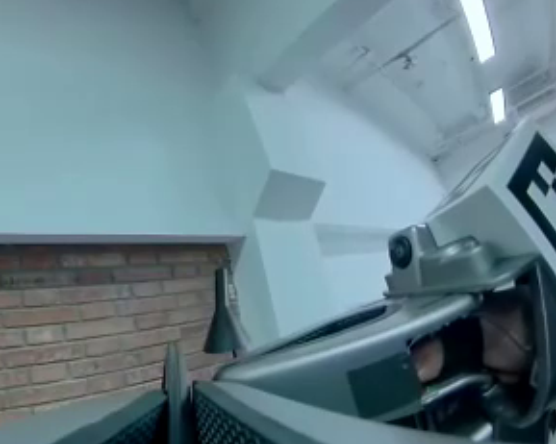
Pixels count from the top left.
Guess how far the surface at x=328, y=423 is from the lens. (in centimeters) Just the number. Answer: 7.2
How far into the scene is the surface at x=99, y=25, counting from the camera in centimeters? Just the number. Answer: 102.1
how about the surface at x=114, y=316, is it farther than 40 centimetres from the camera Answer: yes
How much more depth does the surface at x=422, y=64 have than the surface at x=231, y=148 in centimeters? Just the number. Answer: 189.0
what depth is the surface at x=212, y=358 at
(in centimeters) Just the number. Answer: 100.2
